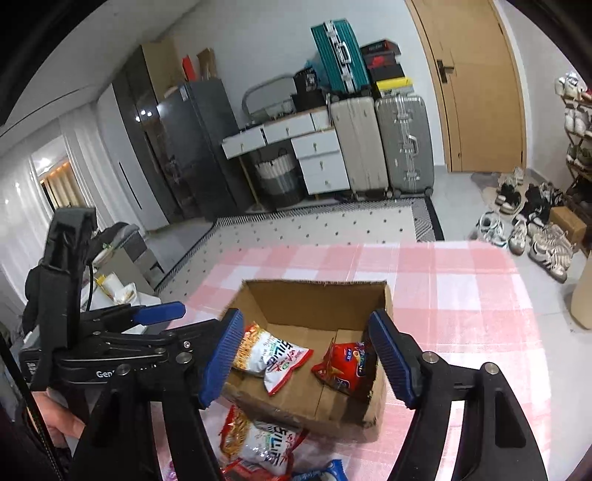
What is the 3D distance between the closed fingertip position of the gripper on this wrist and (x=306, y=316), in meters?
0.224

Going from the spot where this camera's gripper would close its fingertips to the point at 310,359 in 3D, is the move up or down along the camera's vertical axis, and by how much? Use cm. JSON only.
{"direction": "down", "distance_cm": 11.6}

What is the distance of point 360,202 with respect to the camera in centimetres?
207.6

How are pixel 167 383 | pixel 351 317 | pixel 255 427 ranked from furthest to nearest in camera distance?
pixel 351 317 → pixel 255 427 → pixel 167 383

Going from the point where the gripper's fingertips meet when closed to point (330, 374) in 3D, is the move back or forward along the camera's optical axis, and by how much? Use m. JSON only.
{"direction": "forward", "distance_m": 0.132}

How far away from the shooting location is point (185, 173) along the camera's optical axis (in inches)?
96.11

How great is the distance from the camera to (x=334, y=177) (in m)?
2.087

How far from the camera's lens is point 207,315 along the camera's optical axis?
1.563 feet

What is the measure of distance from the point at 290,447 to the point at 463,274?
403mm

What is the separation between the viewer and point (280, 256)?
1.920 ft

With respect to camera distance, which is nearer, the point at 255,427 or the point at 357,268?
the point at 255,427

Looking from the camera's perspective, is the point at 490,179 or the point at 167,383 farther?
the point at 490,179

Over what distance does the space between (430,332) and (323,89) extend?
209.0cm

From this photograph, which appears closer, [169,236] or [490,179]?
[490,179]

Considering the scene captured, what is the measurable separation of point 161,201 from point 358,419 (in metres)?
3.873

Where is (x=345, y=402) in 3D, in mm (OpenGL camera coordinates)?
(51, -186, -244)

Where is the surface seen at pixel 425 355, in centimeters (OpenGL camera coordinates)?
(4.7, -3.9, -7.4)

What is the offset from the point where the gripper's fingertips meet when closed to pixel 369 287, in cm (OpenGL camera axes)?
(7.7, -0.2, -14.1)

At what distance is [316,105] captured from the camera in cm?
172.1

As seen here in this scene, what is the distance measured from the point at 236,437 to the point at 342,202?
2152 mm

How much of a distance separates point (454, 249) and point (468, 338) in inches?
8.60

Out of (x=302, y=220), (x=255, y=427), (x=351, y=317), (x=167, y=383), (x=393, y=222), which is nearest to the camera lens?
(x=167, y=383)

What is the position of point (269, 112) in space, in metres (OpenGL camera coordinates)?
(-0.399, 1.572, -2.107)

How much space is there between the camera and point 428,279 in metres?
0.377

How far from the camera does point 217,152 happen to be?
2135mm

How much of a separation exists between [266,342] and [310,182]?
2.078m

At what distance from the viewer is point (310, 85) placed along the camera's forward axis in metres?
1.618
